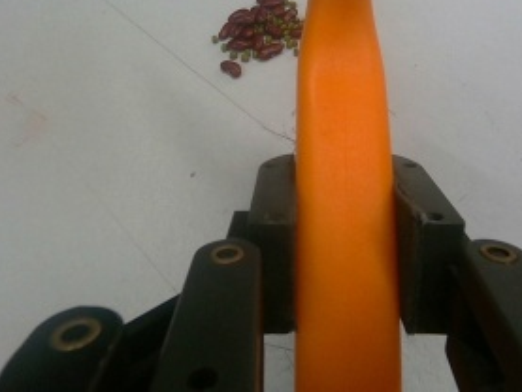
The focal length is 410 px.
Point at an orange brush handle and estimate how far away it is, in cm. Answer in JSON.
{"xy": [347, 289], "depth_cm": 8.2}
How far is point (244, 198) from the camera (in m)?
0.214
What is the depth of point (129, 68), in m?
0.267
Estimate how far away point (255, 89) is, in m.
0.248
